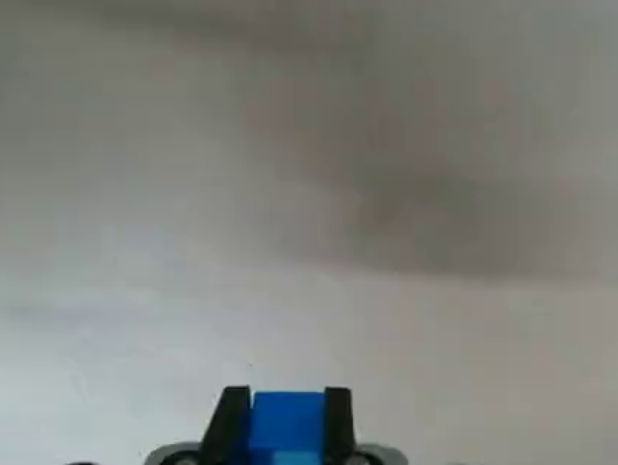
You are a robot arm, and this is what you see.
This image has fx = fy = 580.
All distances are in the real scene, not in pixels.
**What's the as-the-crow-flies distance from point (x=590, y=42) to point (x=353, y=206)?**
9.8 cm.

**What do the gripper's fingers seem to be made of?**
They seem to be made of black plastic or rubber.

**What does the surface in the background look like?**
It is a plain, pale grey-white surface with soft shadows on it.

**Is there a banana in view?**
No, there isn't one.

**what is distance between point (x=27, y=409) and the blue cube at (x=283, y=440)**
18.0 cm.

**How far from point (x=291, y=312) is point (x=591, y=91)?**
14.0 cm.

